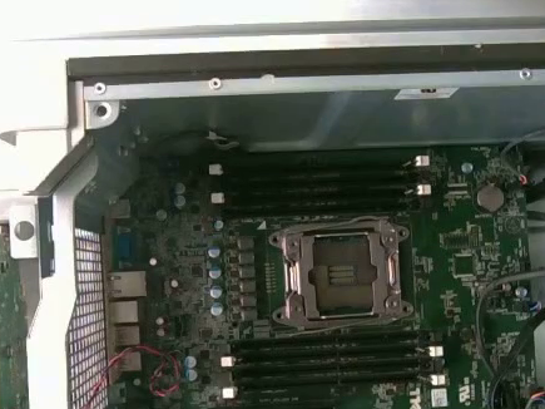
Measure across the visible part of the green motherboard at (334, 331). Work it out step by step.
Actual span: about 25.8 cm
Edges: (114, 331), (472, 331)
Apparent span = 472 - 114 = 358 px
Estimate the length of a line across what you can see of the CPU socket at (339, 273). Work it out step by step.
Actual span: about 8.2 cm
Edges: (286, 276), (399, 270)
Apparent span = sqrt((399 - 286)^2 + (276 - 270)^2) = 113 px
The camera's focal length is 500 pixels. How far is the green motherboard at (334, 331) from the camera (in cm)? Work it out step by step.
Depth = focal length * actual span / apparent span = 500 * 25.8 / 358 = 36.0 cm
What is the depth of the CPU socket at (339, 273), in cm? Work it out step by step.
Depth = focal length * actual span / apparent span = 500 * 8.2 / 113 = 36.3 cm
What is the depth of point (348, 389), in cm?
36.0
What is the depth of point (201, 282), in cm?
35.9
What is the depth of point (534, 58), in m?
0.221
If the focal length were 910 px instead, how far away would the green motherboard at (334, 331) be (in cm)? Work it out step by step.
Depth = focal length * actual span / apparent span = 910 * 25.8 / 358 = 65.6 cm
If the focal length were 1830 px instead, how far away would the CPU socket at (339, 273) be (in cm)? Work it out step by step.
Depth = focal length * actual span / apparent span = 1830 * 8.2 / 113 = 132.8 cm
